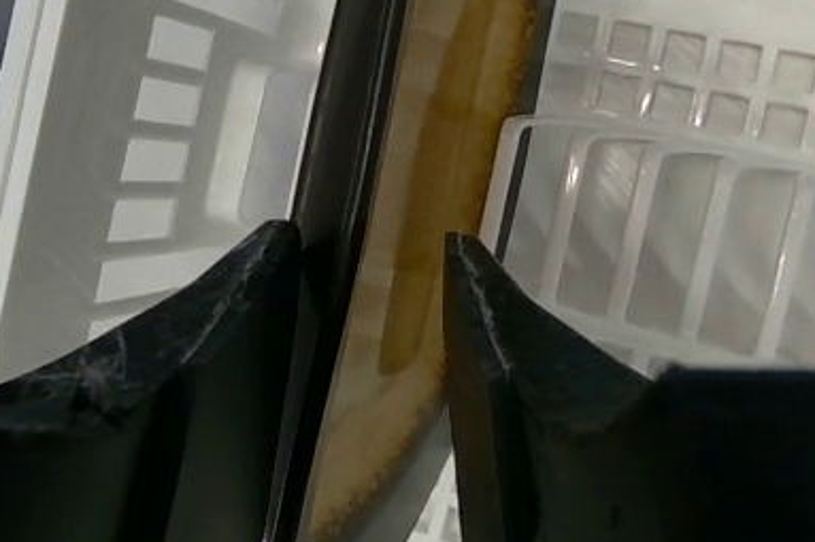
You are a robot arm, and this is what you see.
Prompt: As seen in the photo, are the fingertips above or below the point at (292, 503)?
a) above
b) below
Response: a

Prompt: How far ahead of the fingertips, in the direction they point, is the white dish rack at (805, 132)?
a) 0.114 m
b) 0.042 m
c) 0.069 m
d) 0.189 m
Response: a

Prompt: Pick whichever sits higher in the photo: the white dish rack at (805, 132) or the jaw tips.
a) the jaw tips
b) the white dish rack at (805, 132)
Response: b

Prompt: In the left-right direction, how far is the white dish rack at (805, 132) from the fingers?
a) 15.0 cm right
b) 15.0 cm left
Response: a

